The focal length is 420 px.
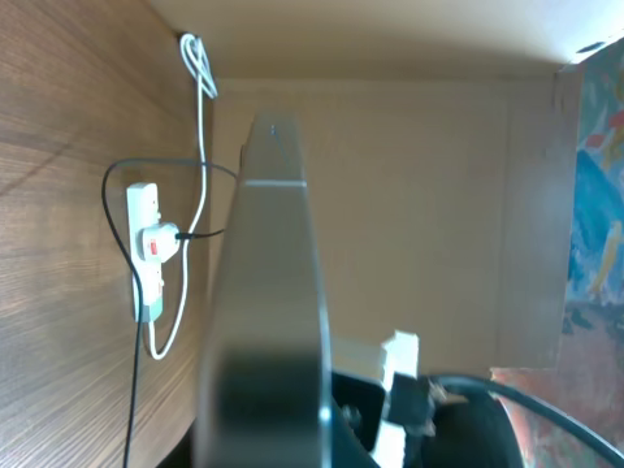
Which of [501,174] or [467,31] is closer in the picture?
[467,31]

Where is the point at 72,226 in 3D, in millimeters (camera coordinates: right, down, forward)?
(-261, -8, 435)

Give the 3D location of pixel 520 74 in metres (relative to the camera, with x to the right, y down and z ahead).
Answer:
(0.424, -0.325, 0.893)

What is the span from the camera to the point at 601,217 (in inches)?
91.68

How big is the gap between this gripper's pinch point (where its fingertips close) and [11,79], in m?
0.386

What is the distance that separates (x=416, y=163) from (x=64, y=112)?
70.5 centimetres

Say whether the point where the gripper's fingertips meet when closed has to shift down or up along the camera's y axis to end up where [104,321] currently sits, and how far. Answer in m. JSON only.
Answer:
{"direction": "down", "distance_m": 0.078}

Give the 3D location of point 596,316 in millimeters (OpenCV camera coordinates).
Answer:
(1511, 442, 2365)

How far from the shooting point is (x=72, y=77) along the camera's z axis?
1.379 ft

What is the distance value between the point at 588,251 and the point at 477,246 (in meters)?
1.790

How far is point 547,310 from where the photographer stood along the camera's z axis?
93.8 cm

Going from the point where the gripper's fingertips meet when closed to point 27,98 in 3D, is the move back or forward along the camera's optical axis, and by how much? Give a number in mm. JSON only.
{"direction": "forward", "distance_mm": 265}

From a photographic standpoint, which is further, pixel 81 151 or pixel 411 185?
pixel 411 185

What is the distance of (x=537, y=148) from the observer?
912 millimetres

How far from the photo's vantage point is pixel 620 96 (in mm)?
2298

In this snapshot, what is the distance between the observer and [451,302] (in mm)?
947

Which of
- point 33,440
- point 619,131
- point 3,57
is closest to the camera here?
point 3,57

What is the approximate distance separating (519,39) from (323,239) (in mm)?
513

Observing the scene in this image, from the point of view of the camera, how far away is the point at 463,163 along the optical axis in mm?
925

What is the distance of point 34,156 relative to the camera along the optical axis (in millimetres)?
371

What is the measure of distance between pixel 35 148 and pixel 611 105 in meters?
2.709

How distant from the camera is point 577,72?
2.940 ft

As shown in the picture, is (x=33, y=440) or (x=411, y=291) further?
(x=411, y=291)

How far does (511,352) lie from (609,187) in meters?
1.830

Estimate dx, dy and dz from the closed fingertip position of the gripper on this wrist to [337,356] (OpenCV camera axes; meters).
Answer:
(0.019, 0.015, 0.073)

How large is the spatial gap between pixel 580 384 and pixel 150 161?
262.5cm

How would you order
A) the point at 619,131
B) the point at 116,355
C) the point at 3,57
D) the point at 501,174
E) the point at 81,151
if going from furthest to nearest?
the point at 619,131 → the point at 501,174 → the point at 116,355 → the point at 81,151 → the point at 3,57
